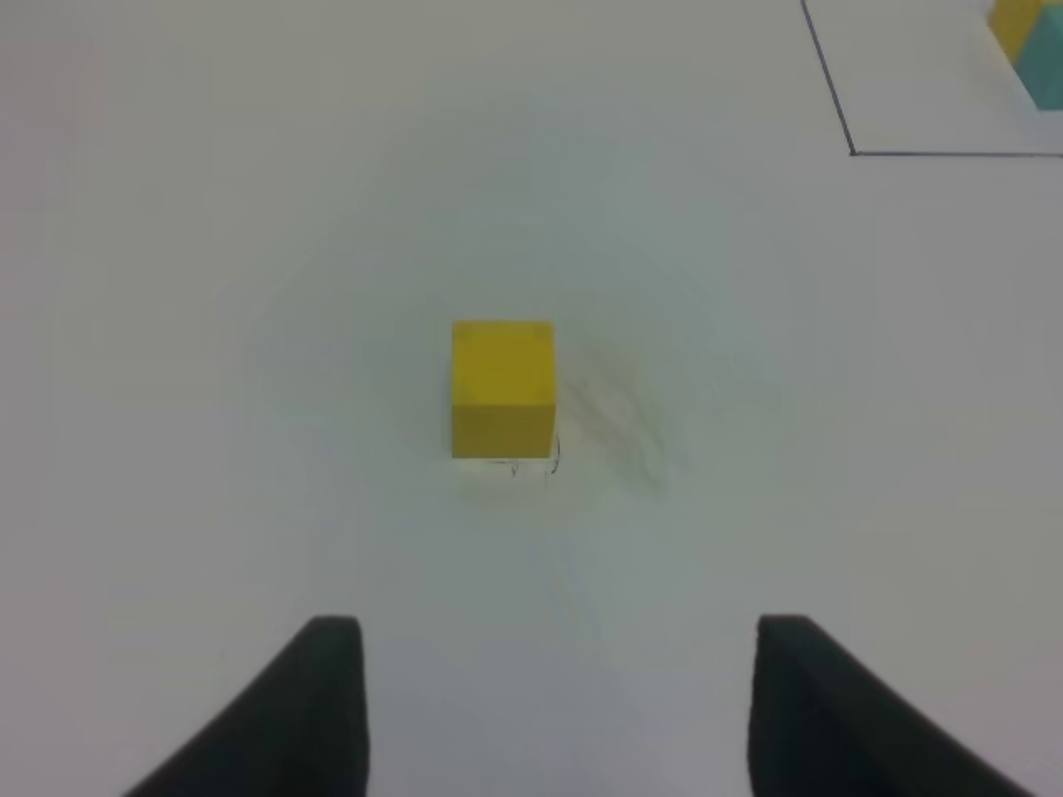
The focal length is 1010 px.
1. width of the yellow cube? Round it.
4 centimeters.
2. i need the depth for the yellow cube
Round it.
37 centimeters.
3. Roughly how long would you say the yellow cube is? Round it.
5 centimeters.
